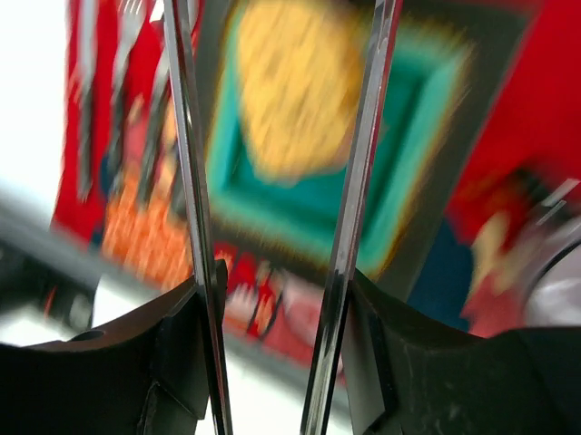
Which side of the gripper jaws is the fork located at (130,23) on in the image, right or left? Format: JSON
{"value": "left"}
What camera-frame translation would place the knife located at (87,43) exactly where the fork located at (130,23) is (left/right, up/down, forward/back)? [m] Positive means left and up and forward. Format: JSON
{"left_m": -0.050, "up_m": 0.005, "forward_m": -0.024}
